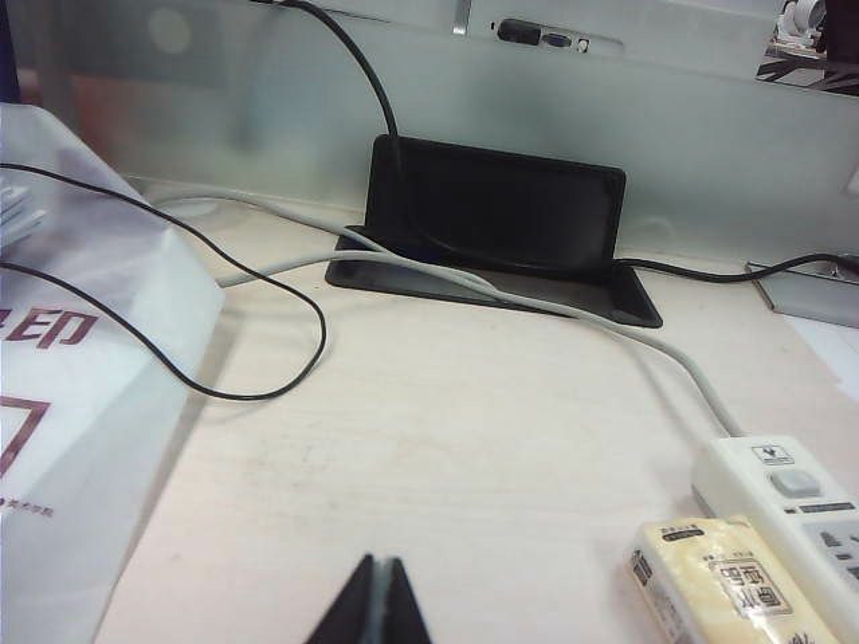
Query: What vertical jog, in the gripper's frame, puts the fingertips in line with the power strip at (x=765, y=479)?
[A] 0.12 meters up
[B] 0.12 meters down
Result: B
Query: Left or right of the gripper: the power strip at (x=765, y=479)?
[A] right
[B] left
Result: A
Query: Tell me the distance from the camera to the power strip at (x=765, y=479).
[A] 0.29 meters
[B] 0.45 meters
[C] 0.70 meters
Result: A
